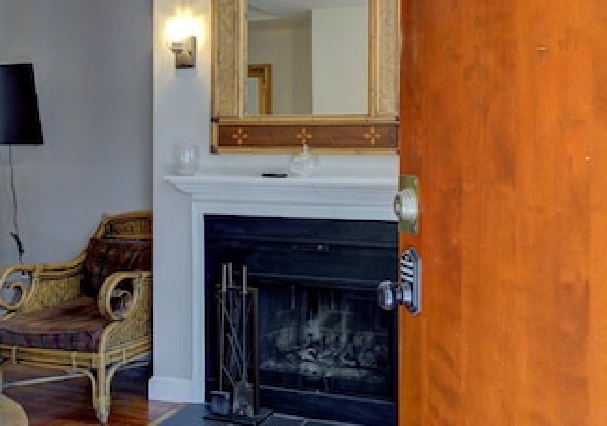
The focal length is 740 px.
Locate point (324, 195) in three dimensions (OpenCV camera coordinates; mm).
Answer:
(90, -86, 3436)

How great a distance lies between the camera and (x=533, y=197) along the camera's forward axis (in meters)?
0.92

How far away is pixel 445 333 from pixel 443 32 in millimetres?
459

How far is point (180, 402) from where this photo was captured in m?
3.76

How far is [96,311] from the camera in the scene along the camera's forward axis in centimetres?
385

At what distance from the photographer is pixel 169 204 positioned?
12.3 feet

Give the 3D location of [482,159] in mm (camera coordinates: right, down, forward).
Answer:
(242, -74, 1027)

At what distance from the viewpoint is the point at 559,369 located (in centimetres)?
89

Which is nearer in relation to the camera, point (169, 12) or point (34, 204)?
point (169, 12)

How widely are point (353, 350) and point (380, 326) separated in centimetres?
20

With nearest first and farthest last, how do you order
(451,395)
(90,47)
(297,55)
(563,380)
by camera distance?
(563,380), (451,395), (297,55), (90,47)

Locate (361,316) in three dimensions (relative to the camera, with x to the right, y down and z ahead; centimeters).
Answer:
(27, 49, 360)

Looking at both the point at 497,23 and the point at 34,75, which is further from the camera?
the point at 34,75

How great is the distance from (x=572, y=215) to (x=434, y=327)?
40cm

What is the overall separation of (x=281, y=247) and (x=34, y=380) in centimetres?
151

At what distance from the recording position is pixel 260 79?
11.8 ft

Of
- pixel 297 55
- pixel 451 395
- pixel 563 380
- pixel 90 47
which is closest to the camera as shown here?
pixel 563 380

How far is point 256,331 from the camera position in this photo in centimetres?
358

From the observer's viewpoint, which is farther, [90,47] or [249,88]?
[90,47]

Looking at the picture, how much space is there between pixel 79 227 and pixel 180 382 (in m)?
1.34

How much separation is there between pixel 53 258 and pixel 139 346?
1.21 meters

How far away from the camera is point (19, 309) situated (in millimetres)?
3769

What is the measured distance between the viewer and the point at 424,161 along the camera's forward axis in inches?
48.2
